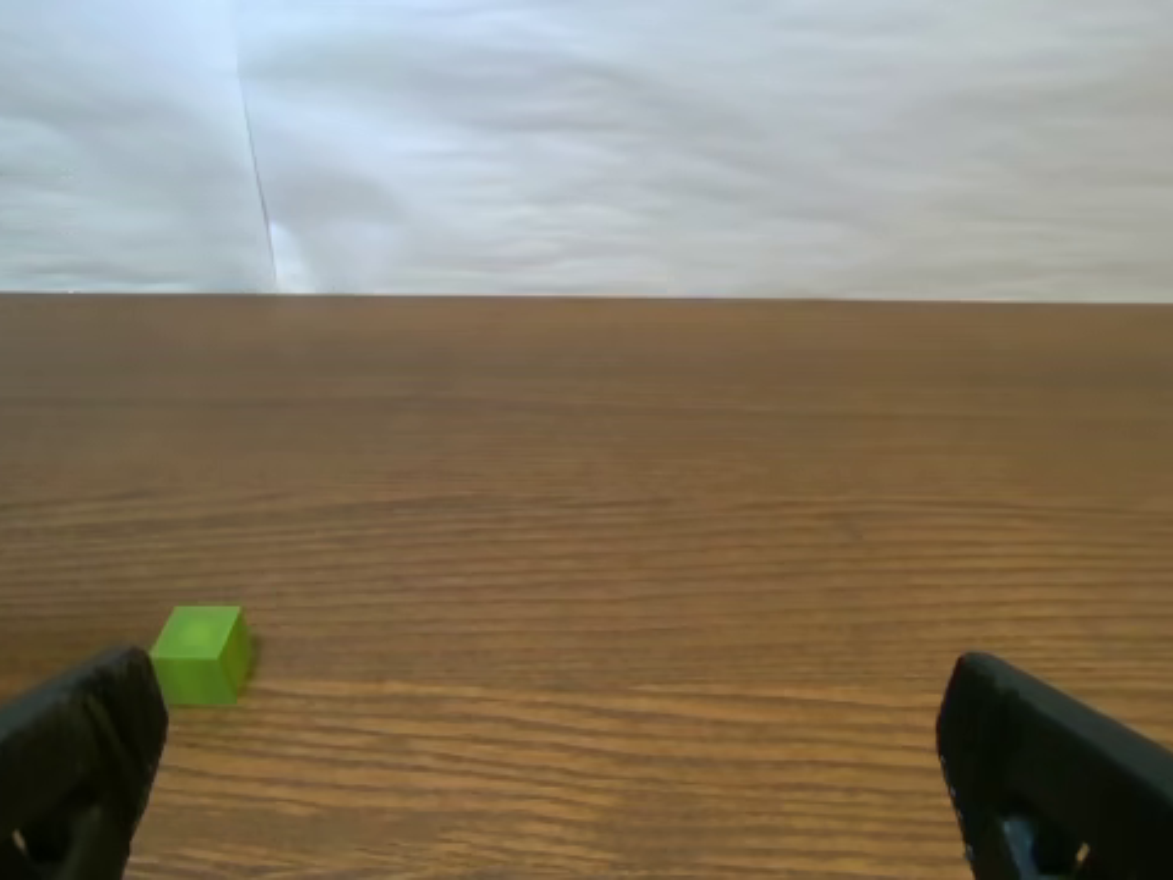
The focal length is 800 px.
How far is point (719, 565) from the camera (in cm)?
36.8
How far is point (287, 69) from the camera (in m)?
0.55
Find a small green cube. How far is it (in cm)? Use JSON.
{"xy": [199, 651], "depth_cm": 28.9}
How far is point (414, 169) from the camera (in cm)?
58.4
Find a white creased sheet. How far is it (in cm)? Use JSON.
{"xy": [8, 147], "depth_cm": 58.3}
